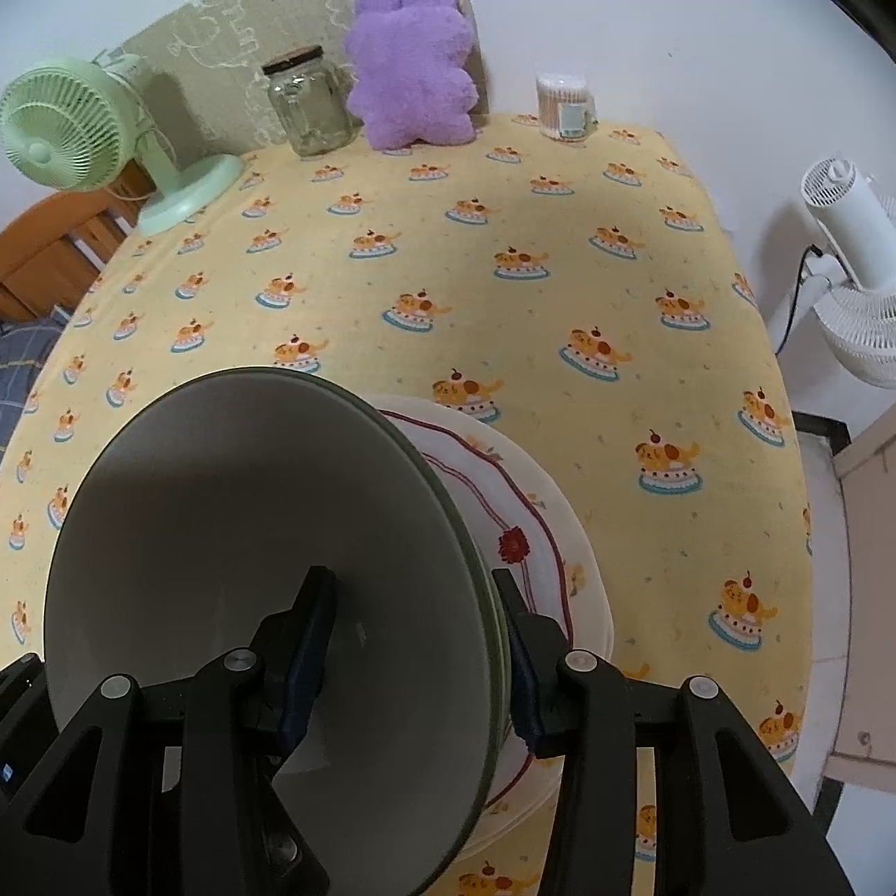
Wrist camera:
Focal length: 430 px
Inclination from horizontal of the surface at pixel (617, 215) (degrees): 0
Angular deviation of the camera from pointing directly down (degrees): 26
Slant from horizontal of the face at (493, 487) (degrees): 14
